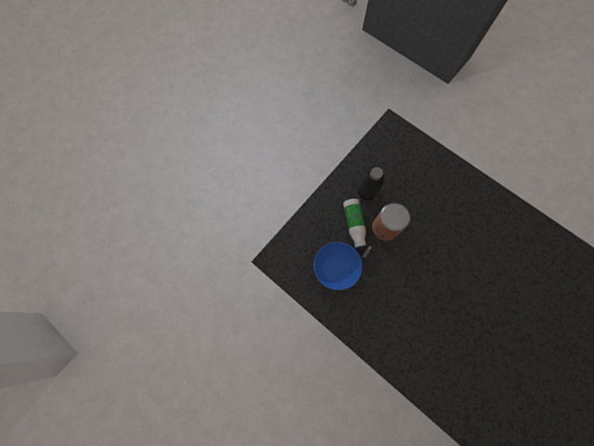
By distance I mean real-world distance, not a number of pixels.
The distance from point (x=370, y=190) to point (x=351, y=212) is 79 mm.
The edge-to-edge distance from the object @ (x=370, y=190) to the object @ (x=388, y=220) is 54 mm.
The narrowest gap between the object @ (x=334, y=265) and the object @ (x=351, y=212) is 12 mm.
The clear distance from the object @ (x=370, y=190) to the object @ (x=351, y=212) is 20 mm.
